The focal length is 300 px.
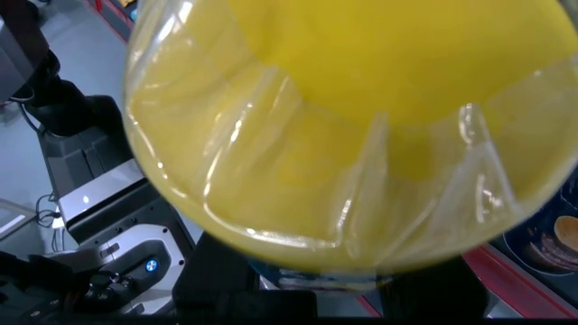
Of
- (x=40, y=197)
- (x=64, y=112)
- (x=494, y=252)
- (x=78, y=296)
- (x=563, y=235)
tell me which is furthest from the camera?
(x=40, y=197)

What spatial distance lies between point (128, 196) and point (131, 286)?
0.472ft

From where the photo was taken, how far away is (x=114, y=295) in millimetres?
430

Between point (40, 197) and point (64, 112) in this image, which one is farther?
point (40, 197)

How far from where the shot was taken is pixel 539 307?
26.0 centimetres

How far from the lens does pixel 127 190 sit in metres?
0.499

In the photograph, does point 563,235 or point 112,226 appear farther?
point 112,226

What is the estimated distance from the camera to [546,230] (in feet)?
0.717

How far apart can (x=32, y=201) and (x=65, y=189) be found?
137.7 centimetres

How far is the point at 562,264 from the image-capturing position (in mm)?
223

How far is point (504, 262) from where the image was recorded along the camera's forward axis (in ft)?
0.884

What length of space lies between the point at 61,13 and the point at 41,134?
91.68 inches

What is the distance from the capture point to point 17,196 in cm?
155.1

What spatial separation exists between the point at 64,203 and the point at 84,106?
18.3cm

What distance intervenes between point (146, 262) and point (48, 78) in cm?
33.8

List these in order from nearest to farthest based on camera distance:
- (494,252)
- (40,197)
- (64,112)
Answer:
1. (494,252)
2. (64,112)
3. (40,197)

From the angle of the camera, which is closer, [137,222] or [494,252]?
[494,252]

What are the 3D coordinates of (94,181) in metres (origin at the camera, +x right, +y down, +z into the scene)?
(-0.329, 0.033, 0.507)

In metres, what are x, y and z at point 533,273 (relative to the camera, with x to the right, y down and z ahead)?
(0.214, 0.096, 0.258)

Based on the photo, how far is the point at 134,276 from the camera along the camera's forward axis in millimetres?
450

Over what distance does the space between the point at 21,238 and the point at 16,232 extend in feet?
0.173

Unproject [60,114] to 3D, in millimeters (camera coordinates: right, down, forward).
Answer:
(-399, -86, 522)

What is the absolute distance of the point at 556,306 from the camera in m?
0.250
